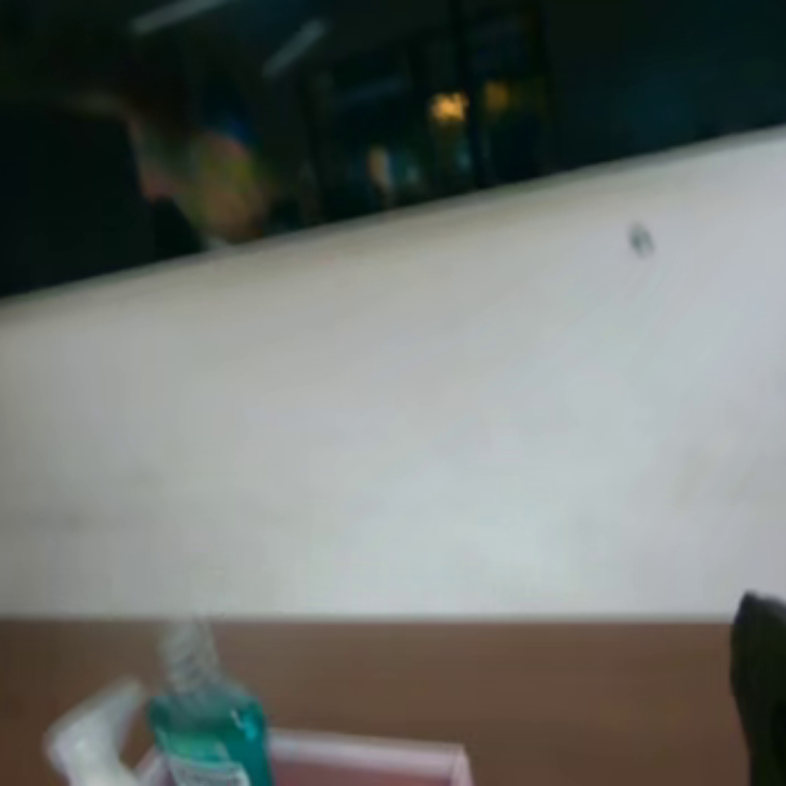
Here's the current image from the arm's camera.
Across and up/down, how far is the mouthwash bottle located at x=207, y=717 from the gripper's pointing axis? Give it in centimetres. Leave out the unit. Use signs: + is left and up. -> 6.9, -27.2
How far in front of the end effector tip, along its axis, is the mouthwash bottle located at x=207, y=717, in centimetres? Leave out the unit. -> 22.1
